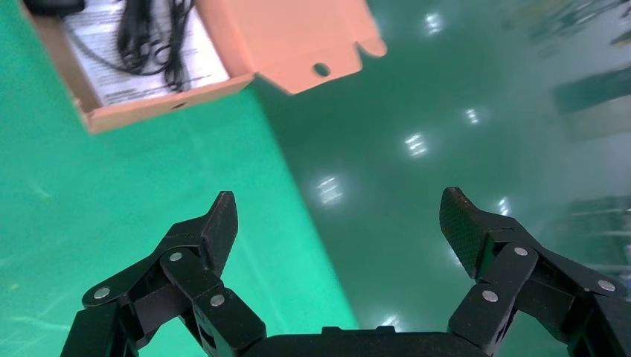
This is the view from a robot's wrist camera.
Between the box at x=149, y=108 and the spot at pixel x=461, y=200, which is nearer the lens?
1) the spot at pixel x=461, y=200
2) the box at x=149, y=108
1

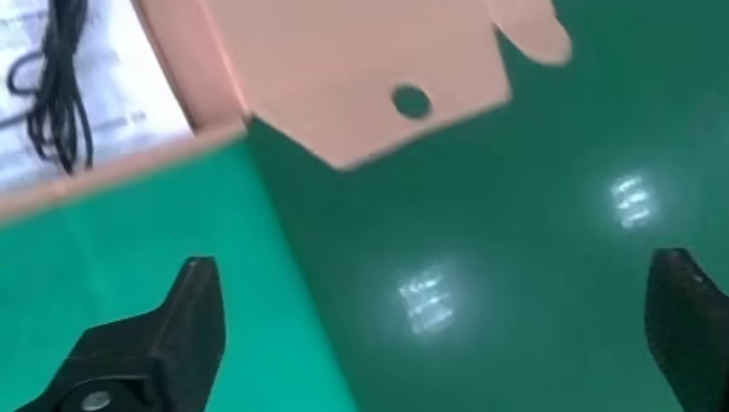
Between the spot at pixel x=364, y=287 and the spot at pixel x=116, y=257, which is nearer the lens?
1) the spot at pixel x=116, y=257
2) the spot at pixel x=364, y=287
1

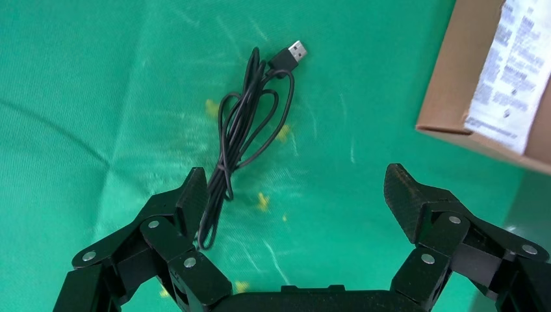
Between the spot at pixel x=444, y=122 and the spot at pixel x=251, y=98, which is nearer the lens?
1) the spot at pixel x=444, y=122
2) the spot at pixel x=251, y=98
2

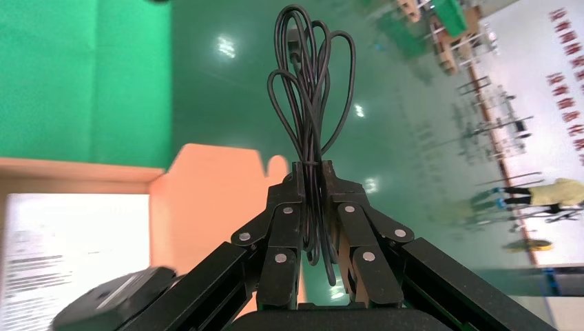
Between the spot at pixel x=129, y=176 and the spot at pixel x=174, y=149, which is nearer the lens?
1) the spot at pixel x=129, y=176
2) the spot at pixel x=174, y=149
1

